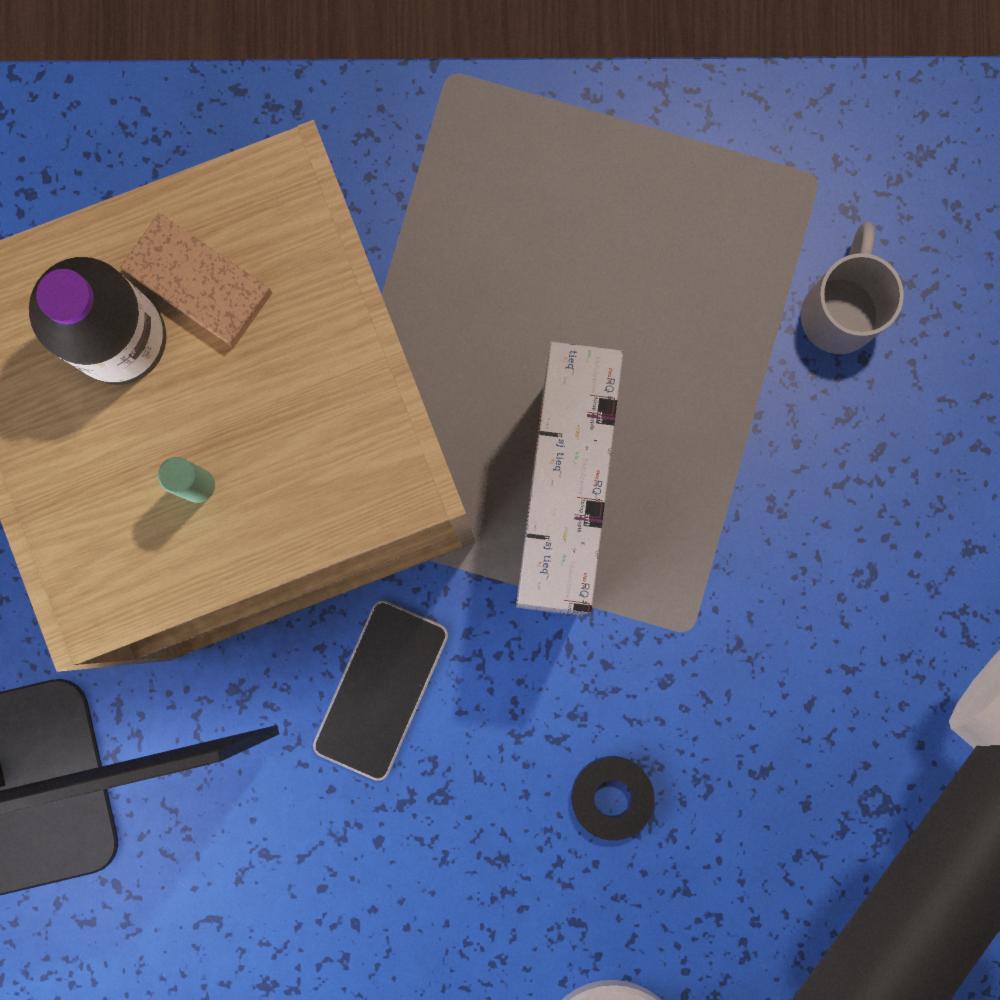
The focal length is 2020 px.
- Who's farther from the camera here, the box located at x=196, y=279 or the phone located at x=380, y=690?
- the phone
- Does the mug located at x=853, y=299 sit beyond the 1.3 m mark from the camera?
- yes
- Work out how far point x=244, y=899 is from the camera's viewpoint.
- 1.74 m
- Need depth of point x=806, y=322 from the camera.
- 1.74 m
- Estimate depth: point x=103, y=804.
- 1.73 m
- Find the distance between point x=340, y=594 and the camera.
- 1.75 m
- How far are the phone located at x=380, y=690 and the box located at x=196, y=279 from each other?
- 0.54 m
- How far does the camera sit from point x=357, y=662?
- 1.74 m
